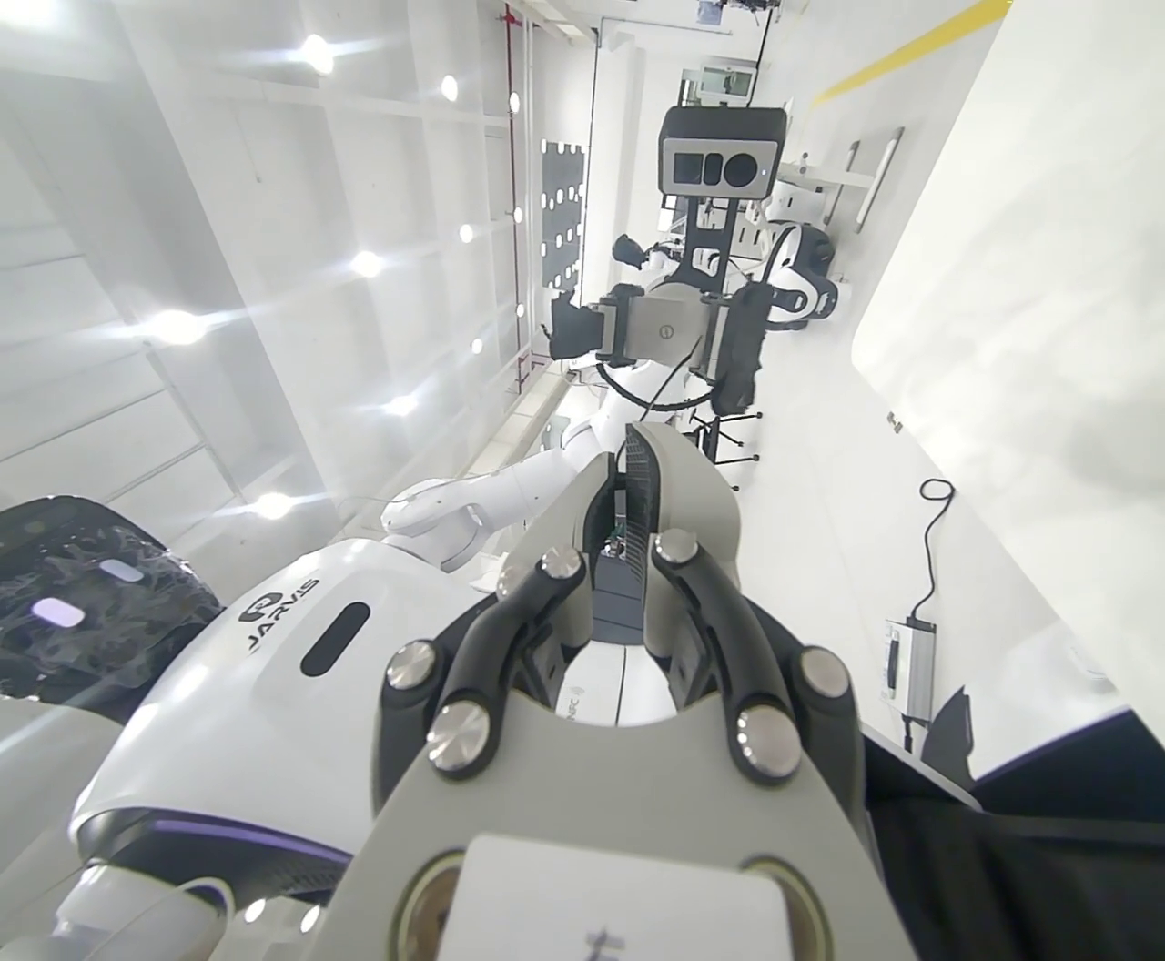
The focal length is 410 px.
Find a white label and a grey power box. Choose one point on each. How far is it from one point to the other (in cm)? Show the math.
White label: pixel (528, 899), depth: about 4.7 cm
Grey power box: pixel (907, 655), depth: about 120.1 cm
Difference across the image: about 103.3 cm
Depth difference = 120.1 - 4.7 = 115.4 cm
Total distance = sqrt(difference across the image^2 + depth difference^2) = sqrt(103.3^2 + 115.4^2) = 154.9 cm
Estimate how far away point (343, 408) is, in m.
4.736
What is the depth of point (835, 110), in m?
3.134
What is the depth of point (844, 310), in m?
2.343
